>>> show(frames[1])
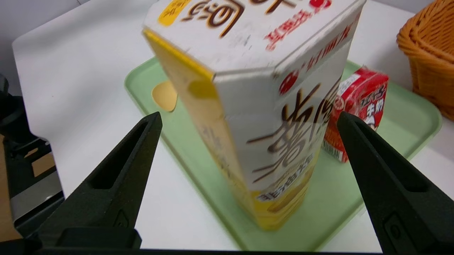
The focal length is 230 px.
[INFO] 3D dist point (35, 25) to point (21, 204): 477 mm
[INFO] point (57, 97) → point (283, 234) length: 448 mm
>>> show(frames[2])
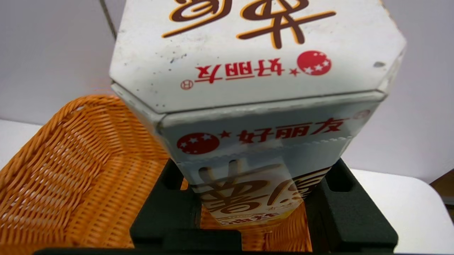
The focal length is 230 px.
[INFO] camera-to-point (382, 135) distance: 278 mm
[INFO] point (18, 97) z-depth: 323 mm
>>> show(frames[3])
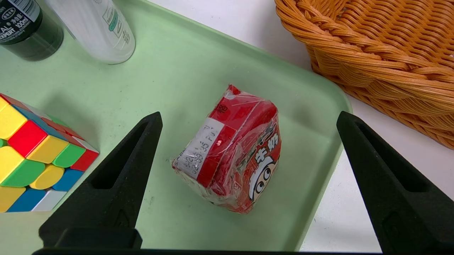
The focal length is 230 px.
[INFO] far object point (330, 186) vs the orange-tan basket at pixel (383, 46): point (330, 186)
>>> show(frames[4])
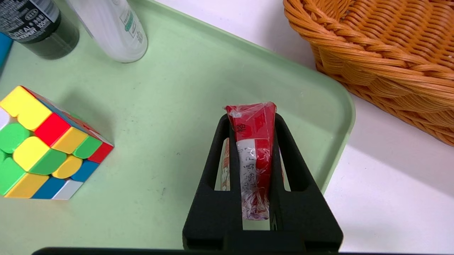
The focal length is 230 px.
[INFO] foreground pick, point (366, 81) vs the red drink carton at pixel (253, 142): the red drink carton at pixel (253, 142)
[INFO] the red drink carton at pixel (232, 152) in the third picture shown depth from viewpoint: 92 mm
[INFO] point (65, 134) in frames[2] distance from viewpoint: 265 mm
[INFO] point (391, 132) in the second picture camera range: 272 mm
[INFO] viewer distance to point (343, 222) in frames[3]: 175 mm
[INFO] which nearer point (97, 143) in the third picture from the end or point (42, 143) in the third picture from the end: point (42, 143) in the third picture from the end
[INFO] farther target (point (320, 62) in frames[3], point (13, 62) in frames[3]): point (13, 62) in frames[3]
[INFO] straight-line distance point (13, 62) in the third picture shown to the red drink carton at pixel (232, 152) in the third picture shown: 271 mm
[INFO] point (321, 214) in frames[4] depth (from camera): 78 mm
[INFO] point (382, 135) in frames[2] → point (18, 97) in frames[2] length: 489 mm
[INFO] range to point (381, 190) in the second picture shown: 320 mm
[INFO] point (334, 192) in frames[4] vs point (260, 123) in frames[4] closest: point (260, 123) in frames[4]
